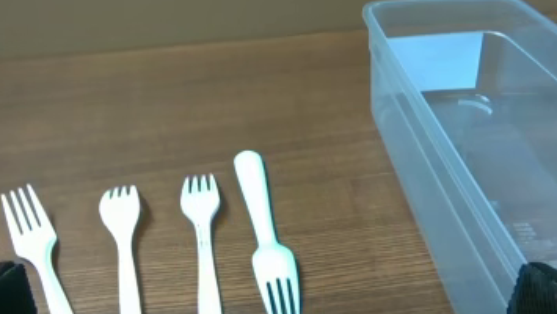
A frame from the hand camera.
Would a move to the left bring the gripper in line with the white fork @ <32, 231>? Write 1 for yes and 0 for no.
1
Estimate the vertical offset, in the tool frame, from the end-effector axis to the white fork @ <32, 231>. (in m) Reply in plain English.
The up/down move of the end effector in its own frame that lines it up with the white fork @ <32, 231> is 0.16 meters down.
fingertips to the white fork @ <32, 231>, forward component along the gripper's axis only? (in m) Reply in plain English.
The fingertips would come level with the white fork @ <32, 231> after a forward move of 0.21 meters.
